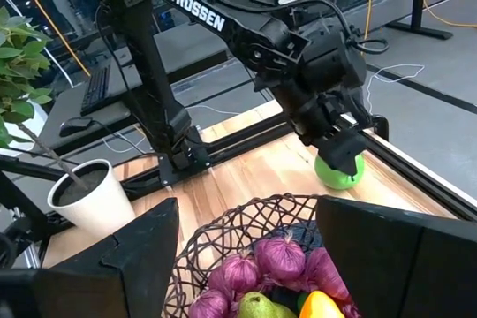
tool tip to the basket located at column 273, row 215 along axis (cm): 29
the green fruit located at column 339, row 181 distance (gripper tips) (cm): 44
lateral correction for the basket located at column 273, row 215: right
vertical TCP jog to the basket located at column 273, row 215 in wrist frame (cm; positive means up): -18
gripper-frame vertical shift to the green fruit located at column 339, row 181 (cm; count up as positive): -16
